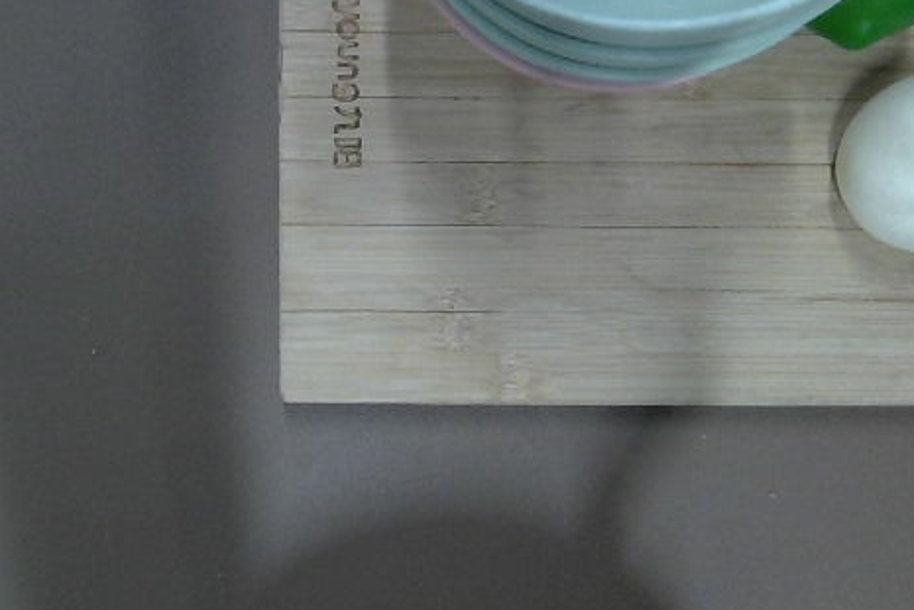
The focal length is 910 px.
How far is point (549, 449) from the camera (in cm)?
33.9
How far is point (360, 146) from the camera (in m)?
0.324
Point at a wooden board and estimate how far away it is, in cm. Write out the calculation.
Location: (541, 262)
Endpoints: (280, 128), (840, 128)
Size in pixels = 840 - 280 = 560 px
True size ≈ 19.9 cm
Depth = focal length × true size / size in pixels = 910 × 19.9 / 560 = 32.3 cm
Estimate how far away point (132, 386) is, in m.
0.340
